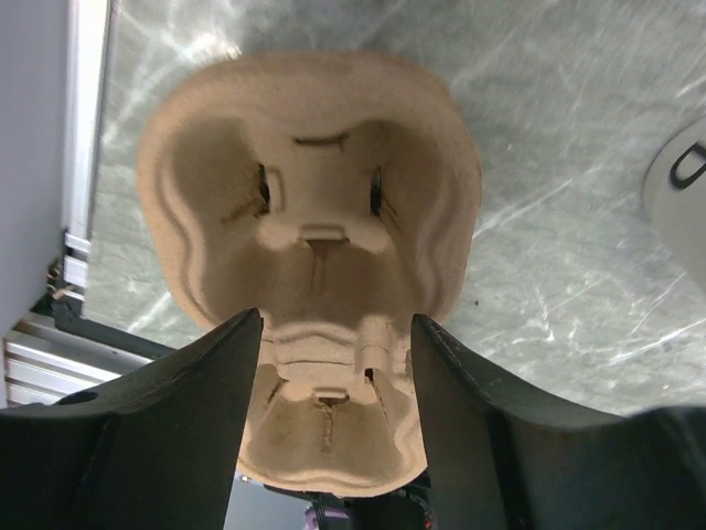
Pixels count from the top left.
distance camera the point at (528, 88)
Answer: Approx. 174 millimeters
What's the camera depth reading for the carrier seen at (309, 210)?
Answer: Approx. 180 millimeters
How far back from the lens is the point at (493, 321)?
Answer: Approx. 251 millimeters
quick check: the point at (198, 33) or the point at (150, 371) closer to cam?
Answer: The point at (150, 371)
